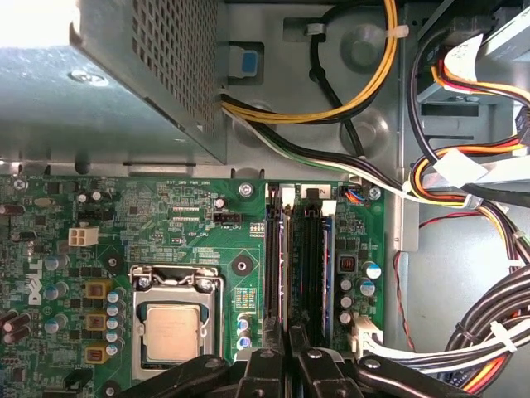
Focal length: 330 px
1. If the two objects were actually the same size, which would look smaller in the image, the processor socket or the perforated power supply?
a: the perforated power supply
b: the processor socket
b
2. A person stands in front of the camera, facing it. Which of their hands, left or right, is nearer to the processor socket?
a: left
b: right
b
3. Would the lens need a shorter focus distance for the processor socket than for the perforated power supply?
a: no
b: yes
a
